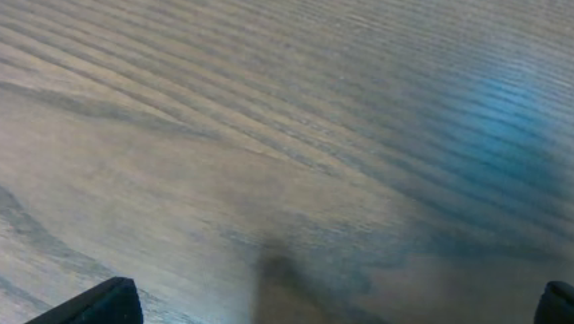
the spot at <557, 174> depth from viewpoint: 164 mm
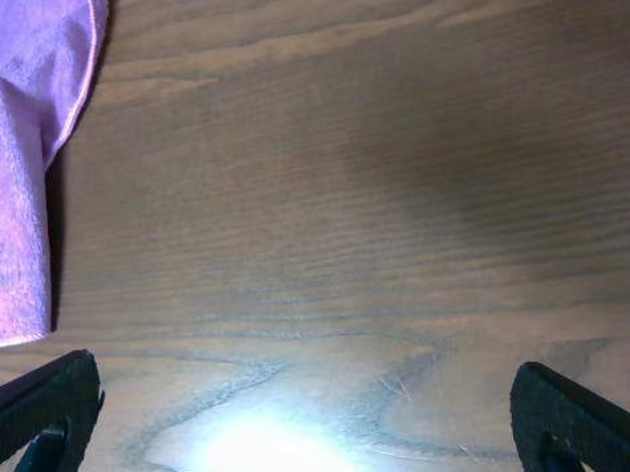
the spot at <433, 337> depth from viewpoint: 224 mm
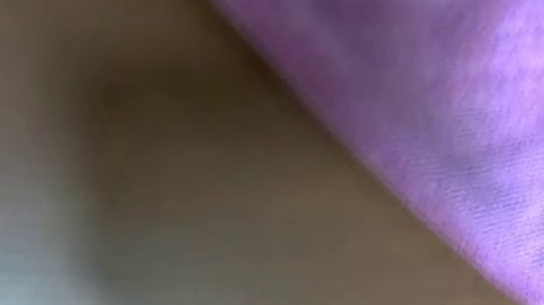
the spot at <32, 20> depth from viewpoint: 170 mm
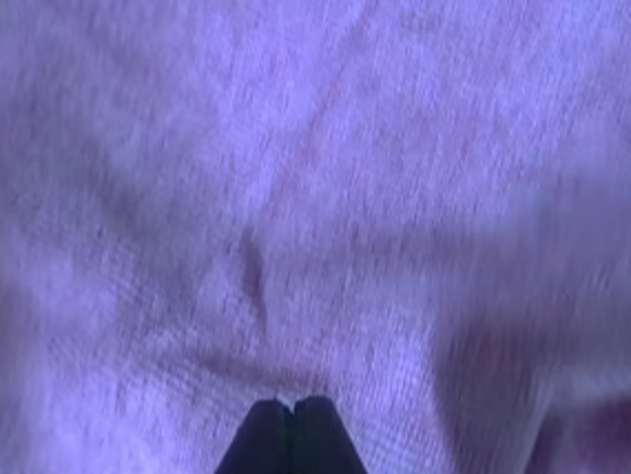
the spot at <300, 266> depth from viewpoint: 174 mm
